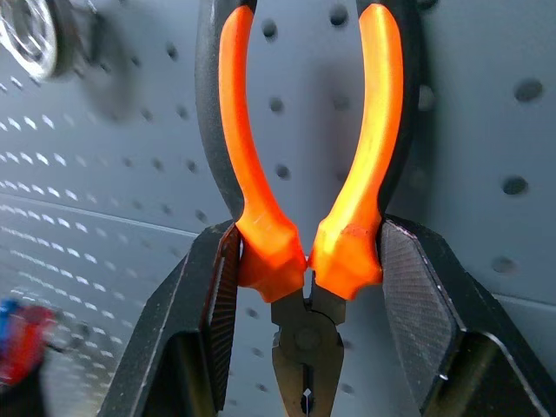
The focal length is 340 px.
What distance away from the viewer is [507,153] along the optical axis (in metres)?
0.092

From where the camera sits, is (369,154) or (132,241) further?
(132,241)

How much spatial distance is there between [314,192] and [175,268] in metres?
0.065

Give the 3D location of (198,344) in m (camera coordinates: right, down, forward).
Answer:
(-0.013, 0.024, 0.061)

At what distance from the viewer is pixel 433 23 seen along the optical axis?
3.35 inches

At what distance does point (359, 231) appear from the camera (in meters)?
0.084

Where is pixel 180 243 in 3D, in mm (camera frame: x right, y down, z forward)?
(-49, 19, 178)

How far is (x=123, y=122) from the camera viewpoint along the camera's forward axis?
0.164 m

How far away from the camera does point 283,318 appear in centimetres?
9.5

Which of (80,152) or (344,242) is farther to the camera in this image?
(80,152)

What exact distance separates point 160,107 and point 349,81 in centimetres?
8.5

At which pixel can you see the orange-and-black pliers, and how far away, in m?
(349, 213), 0.084 m

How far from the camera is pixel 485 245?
10.3 centimetres

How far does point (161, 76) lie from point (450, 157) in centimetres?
11.4

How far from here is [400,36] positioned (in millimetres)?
79

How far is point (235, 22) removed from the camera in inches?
2.95

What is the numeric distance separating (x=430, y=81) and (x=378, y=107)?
0.068ft

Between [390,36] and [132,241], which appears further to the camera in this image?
[132,241]
